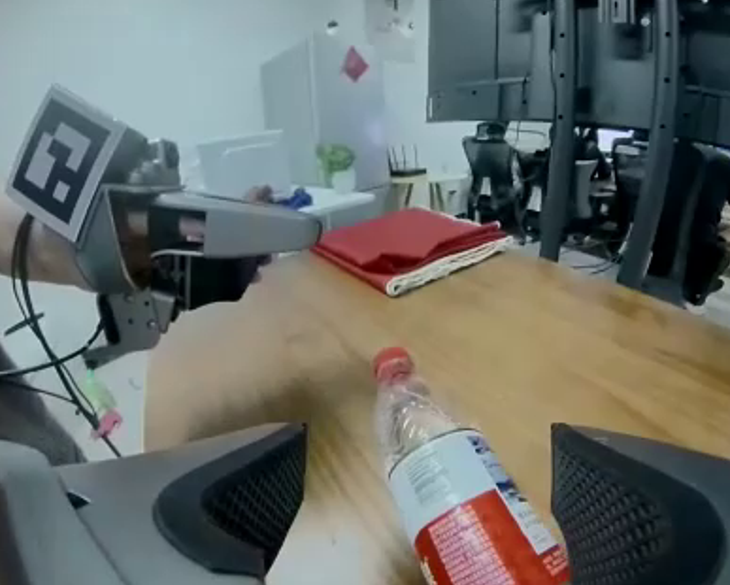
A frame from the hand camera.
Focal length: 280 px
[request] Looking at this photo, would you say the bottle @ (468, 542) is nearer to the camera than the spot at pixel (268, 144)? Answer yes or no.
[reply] yes
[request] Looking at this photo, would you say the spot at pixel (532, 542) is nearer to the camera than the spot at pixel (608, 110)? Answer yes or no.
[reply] yes
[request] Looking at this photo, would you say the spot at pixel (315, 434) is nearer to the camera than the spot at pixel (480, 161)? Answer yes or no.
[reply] yes
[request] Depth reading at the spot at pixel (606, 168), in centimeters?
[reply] 136.9
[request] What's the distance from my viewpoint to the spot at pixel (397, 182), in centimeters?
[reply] 196.6
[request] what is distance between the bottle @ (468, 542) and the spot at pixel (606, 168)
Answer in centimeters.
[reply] 220.0
